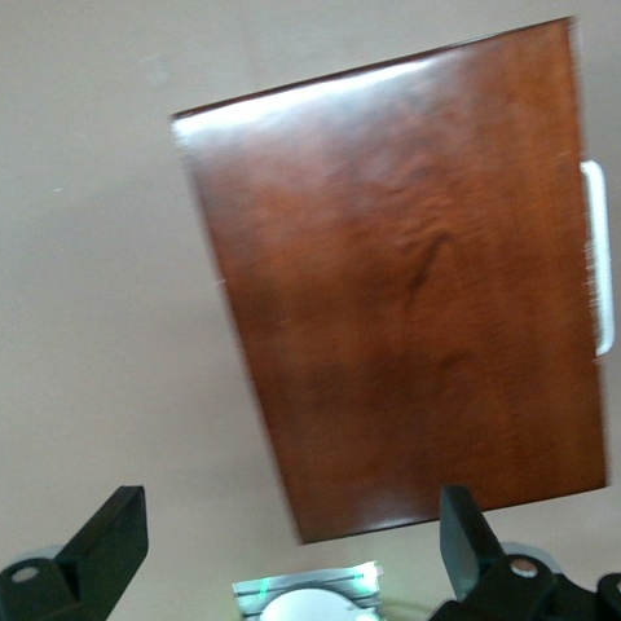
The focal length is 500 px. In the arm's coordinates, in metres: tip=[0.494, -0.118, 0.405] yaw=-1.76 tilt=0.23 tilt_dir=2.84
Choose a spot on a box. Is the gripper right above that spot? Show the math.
Box: at (413, 298)
Where the gripper would land: (317, 315)
Gap right in the image ≈ 0.067 m
Gap up in the image ≈ 0.011 m
Image right, in the arm's axes = (cos(yaw), sin(yaw)) = (cos(-1.76), sin(-1.76)) = (-0.188, -0.982)
Image up, in the arm's axes = (-sin(yaw), cos(yaw)) = (0.982, -0.188)
Move = gap right * image right + gap up * image up = 0.067 * (-0.188, -0.982) + 0.011 * (0.982, -0.188) = (-0.002, -0.068) m
New position = tip + move = (0.494, -0.118) + (-0.002, -0.068) = (0.492, -0.186) m
Distance to move = sqrt((-0.002)^2 + (-0.068)^2) = 0.068 m
Lined up (within 0.02 m)? 0.068 >= 0.02, so no
